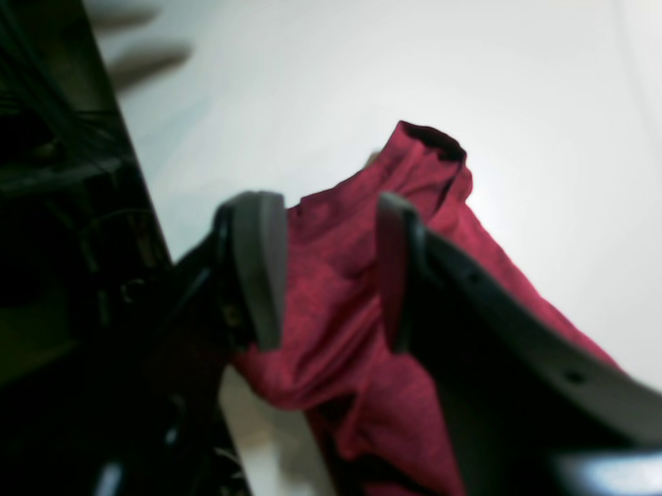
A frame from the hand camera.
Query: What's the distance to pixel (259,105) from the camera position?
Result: 26.9 centimeters
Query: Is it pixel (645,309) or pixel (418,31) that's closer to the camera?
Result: Pixel (645,309)
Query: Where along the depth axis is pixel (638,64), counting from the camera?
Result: 35.8 centimeters
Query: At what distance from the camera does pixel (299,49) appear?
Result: 29.2 centimeters
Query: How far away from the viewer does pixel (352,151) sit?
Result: 26.9 centimeters
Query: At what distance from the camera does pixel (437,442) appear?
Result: 19.7 centimeters
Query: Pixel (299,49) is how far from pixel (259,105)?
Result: 6.2 centimeters
